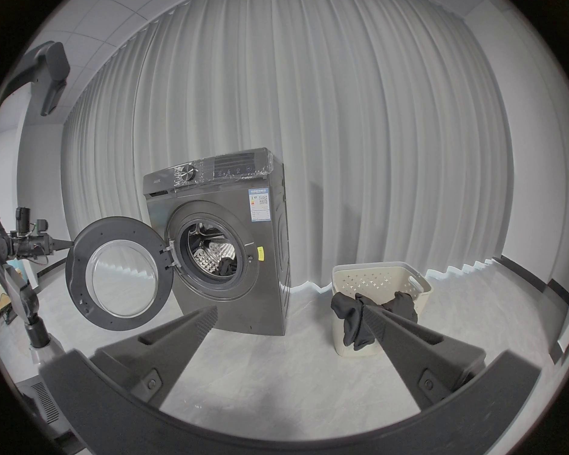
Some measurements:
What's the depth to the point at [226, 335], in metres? 0.713 metres
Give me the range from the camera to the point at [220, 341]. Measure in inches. 26.4 inches
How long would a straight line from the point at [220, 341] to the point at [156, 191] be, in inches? 31.0 inches
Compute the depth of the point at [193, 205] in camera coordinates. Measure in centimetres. 55.8 centimetres
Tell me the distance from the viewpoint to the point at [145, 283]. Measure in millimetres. 492 millimetres
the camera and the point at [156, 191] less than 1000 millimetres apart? yes
